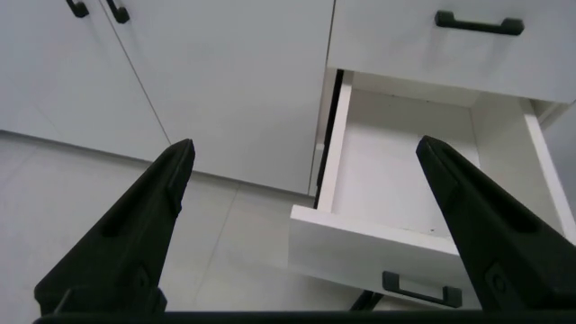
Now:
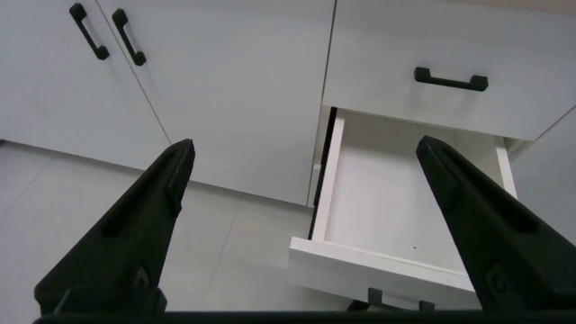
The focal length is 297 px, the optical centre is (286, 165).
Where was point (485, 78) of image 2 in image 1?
[520, 21]
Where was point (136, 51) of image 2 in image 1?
[118, 7]
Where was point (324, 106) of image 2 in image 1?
[329, 68]
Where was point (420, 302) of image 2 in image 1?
[444, 288]
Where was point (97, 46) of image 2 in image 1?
[75, 2]
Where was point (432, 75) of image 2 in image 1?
[456, 18]
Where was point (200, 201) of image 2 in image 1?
[194, 192]
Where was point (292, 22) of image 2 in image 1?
out of view
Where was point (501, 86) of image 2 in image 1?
[540, 31]
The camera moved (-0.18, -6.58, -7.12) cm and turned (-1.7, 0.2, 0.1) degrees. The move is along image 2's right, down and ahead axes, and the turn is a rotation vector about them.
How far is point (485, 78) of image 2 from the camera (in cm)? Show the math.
Match in image 1: (520, 21)
Lens distortion: small
Corrected for the turn = (520, 21) rotated by (1.7, -0.2, -0.1) degrees = (522, 10)
Shift in y = 10 − 78 = -68 px
Pixels from centre = 10 − 165 = -155 px
Depth = (focal length × move down − pixels from centre × move ahead) ÷ shift = (297 × (-6.58) − (-155) × (-7.12)) ÷ (-68) = (-1954.26 − 1103.6) ÷ (-68) = -3057.86 ÷ (-68) = 45.0 cm
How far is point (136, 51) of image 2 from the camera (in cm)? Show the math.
Match in image 1: (118, 7)
Lens distortion: small
Corrected for the turn = (118, 7) rotated by (1.7, -0.2, -0.1) degrees = (114, -5)
Shift in y = -5 − 51 = -56 px
Pixels from centre = -5 − 165 = -170 px
Depth = (focal length × move down − pixels from centre × move ahead) ÷ shift = (297 × (-6.58) − (-170) × (-7.12)) ÷ (-56) = (-1954.26 − 1210.4) ÷ (-56) = -3164.66 ÷ (-56) = 56.5 cm
